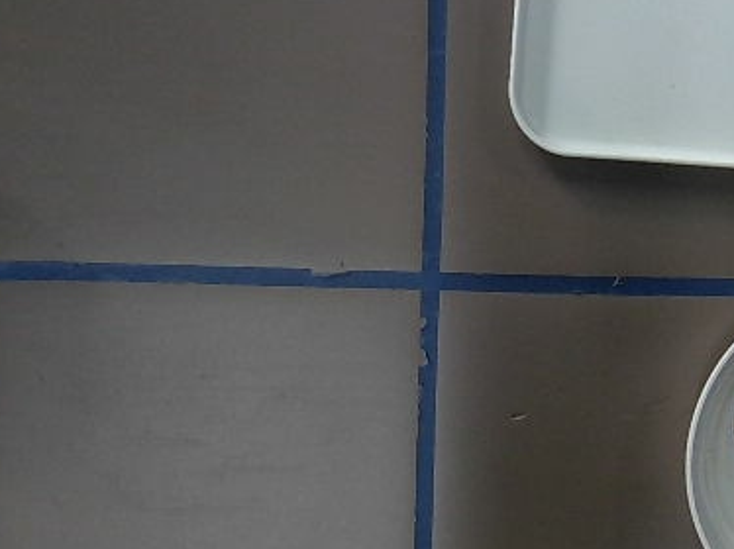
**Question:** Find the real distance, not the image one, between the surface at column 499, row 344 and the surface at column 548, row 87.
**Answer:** 140 millimeters

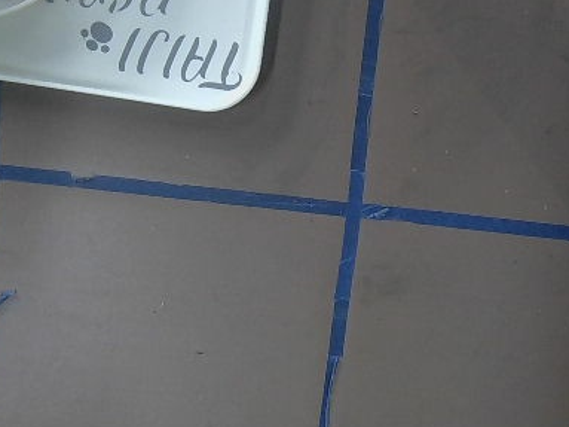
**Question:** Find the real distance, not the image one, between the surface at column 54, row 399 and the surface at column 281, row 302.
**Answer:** 170 millimeters

